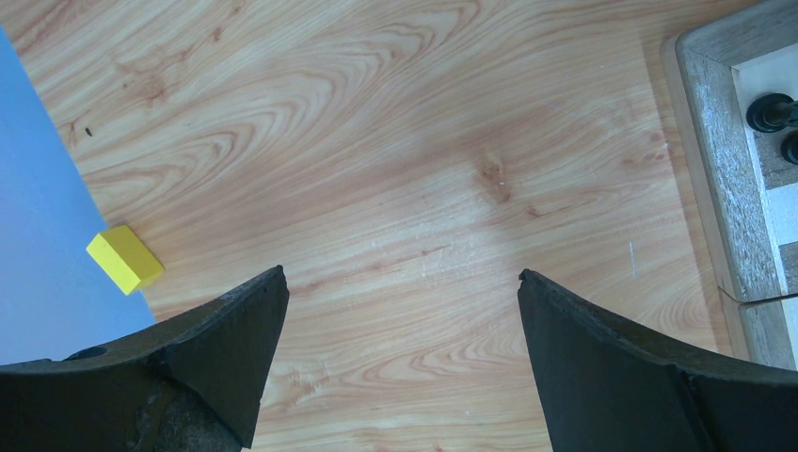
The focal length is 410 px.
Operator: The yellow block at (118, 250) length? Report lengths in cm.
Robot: That's around 5.3 centimeters.
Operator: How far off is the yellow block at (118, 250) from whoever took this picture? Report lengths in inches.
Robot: Estimated at 12.6 inches.
